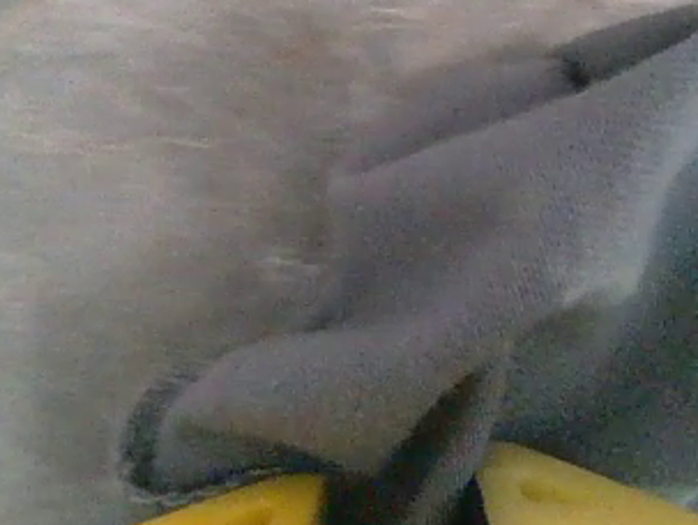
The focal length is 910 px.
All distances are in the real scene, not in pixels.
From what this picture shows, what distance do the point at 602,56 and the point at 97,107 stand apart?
5.7 cm

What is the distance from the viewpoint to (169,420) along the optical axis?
9.8cm

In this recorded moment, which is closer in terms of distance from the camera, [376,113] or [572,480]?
[572,480]

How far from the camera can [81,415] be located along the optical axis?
10.6cm

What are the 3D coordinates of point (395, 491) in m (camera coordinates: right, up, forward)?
(0.004, -0.022, 0.089)

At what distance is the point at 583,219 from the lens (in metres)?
0.087

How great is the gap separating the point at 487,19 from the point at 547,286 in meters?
0.035

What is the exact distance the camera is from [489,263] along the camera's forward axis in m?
0.087

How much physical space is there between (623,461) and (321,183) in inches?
1.75

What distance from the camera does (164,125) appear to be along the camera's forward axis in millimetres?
101

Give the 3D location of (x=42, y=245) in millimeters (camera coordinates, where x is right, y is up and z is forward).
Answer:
(-34, 2, 102)

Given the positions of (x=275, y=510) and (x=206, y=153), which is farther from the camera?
(x=206, y=153)

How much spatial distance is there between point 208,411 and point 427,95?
4.2cm

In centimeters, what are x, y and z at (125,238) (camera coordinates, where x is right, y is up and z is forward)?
(-2.5, 0.3, 10.3)

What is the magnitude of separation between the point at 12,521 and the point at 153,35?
0.188 feet

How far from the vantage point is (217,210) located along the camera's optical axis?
0.103 meters

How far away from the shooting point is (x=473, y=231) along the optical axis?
0.090 metres

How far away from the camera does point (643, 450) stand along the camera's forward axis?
0.319 feet

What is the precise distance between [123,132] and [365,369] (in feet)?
0.126

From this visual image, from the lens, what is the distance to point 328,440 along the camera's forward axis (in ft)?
0.293
